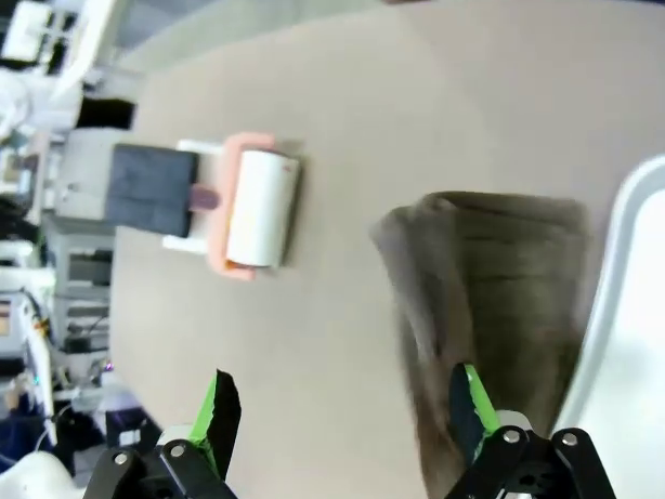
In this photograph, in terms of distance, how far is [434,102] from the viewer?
0.293 m

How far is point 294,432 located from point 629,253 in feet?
1.110

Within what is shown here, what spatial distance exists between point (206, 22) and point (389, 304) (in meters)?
2.478

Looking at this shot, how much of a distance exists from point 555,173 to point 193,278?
0.432 meters

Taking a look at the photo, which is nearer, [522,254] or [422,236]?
[422,236]

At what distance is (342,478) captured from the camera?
0.329 m

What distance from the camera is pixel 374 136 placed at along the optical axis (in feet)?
1.080

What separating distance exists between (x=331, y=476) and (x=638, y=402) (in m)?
0.277

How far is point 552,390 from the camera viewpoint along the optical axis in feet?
0.689

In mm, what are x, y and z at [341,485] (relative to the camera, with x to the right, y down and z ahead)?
(9, 224, 330)

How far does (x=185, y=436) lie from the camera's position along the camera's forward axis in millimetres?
106

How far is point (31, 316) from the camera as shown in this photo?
187.6cm

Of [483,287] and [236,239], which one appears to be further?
[236,239]

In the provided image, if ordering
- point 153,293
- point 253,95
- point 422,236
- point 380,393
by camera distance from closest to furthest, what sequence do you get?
1. point 422,236
2. point 380,393
3. point 253,95
4. point 153,293

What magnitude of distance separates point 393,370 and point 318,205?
0.163 m

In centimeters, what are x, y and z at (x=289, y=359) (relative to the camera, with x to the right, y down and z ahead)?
(-4.2, 10.9, 37.8)

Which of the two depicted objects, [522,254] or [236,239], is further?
[236,239]

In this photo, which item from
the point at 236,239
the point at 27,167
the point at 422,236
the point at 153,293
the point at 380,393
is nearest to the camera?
the point at 422,236

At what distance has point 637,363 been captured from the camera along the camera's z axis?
0.615 ft

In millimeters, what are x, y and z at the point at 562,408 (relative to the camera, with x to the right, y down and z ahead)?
(140, 96, 198)

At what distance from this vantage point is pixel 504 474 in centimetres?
7.1

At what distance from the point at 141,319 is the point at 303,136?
0.433 m

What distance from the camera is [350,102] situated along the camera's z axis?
0.346 metres
